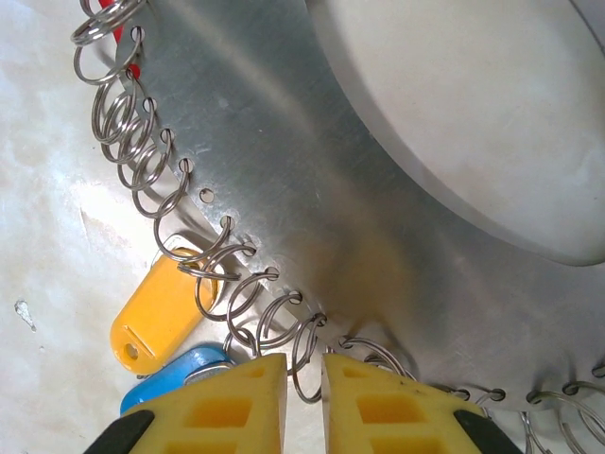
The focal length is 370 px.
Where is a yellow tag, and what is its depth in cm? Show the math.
Position in the image: (165, 313)
Opposite edges: (129, 300), (184, 339)
Size in the image = sqrt((184 - 129)^2 + (339 - 300)^2) = 67 px
Physical size: about 2.2 cm
Distance = focal length * physical size / size in the image = 370 * 2.2 / 67 = 12.1 cm
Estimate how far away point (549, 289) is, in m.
0.100
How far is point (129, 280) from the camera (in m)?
0.121
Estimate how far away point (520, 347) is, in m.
0.104
